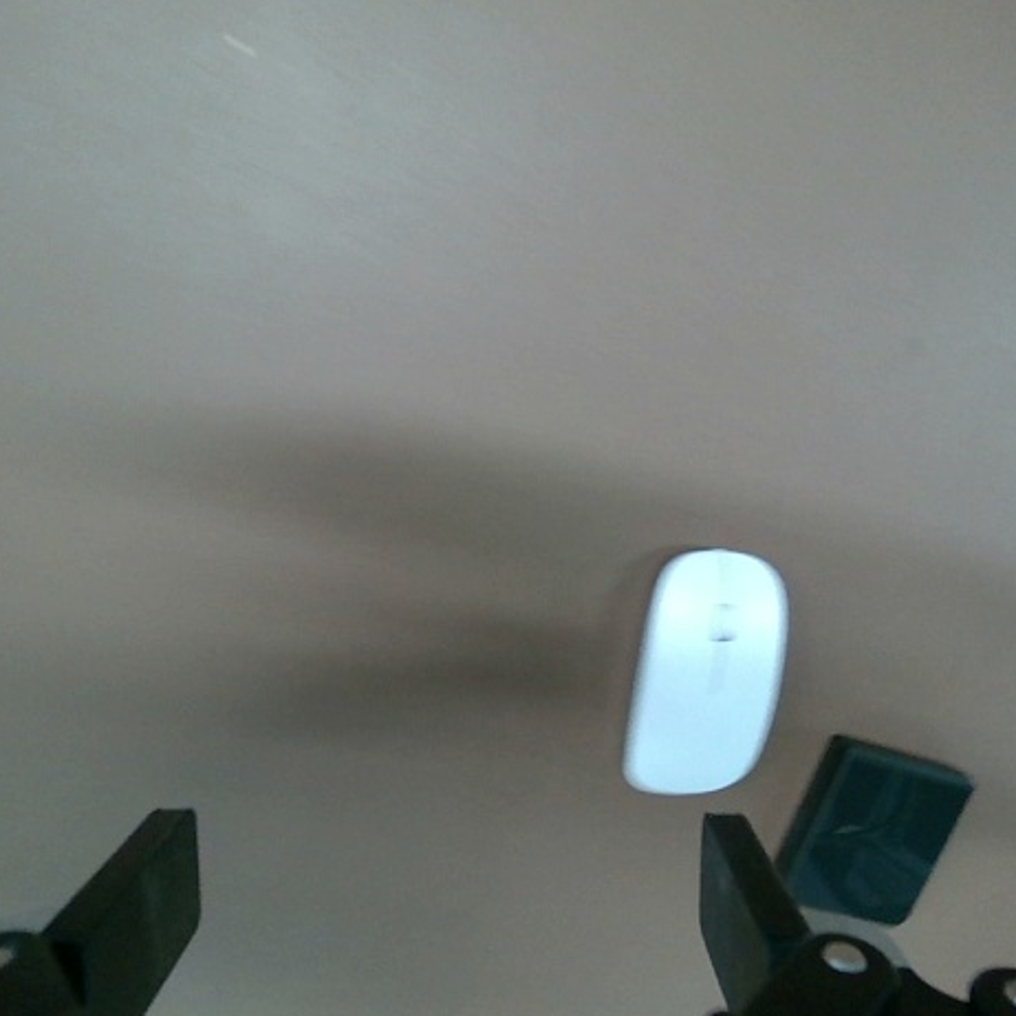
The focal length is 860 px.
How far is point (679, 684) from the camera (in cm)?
35.2
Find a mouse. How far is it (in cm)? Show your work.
Position in the image: (708, 668)
Edge pixels: (688, 795), (730, 552)
Size in the image = √((730 - 688)² + (795 - 552)²) = 247 px
Physical size ≈ 10.9 cm
Depth = focal length · physical size / size in the image = 860 · 10.9 / 247 = 38.0 cm
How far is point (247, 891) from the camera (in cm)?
36.9
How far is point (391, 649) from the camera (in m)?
0.352
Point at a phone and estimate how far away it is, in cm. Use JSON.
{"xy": [873, 827], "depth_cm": 39.9}
